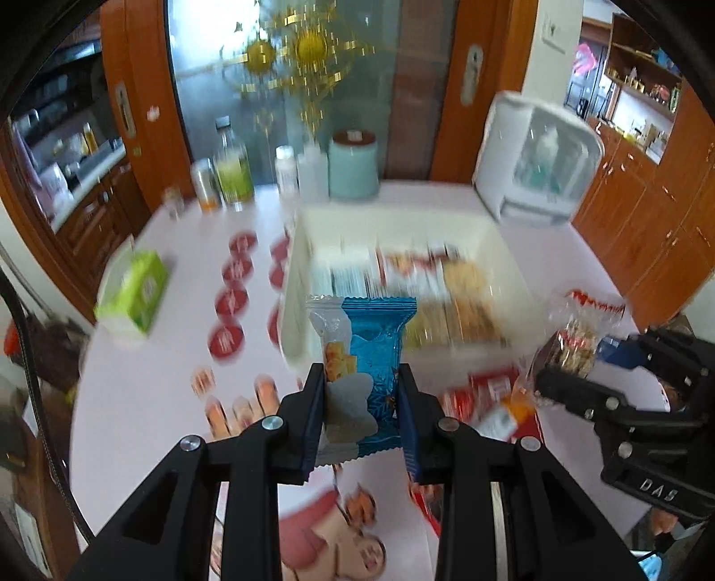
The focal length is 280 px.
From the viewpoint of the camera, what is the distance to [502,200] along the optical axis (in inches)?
19.35

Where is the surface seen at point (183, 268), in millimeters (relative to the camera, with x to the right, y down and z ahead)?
(-316, -63, 431)

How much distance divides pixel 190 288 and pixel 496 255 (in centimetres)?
50.1

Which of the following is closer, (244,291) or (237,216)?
(244,291)

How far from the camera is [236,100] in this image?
1.425ft

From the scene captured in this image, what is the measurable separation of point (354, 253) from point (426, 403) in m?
0.384

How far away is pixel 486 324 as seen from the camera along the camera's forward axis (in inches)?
12.75

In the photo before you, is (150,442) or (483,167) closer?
(150,442)

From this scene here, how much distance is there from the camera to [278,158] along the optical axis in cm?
49.7

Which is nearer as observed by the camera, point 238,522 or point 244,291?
point 238,522

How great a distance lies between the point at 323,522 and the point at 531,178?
686 millimetres

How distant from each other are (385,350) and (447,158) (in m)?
0.653

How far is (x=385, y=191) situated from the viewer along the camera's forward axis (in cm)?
58.6

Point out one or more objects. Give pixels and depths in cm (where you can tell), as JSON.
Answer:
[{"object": "nut packet", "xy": [577, 340]}, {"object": "teal jar", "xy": [353, 166], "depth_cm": 48.7}, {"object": "white appliance", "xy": [536, 161], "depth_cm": 42.7}, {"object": "green tissue pack", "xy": [134, 291], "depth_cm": 31.7}, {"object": "white box", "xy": [295, 286], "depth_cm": 34.2}]

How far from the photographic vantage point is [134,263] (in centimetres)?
34.2

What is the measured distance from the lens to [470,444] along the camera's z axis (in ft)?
0.217

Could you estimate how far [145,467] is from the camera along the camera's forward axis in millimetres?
231

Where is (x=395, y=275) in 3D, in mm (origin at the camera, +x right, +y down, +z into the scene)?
(51, -35, 345)
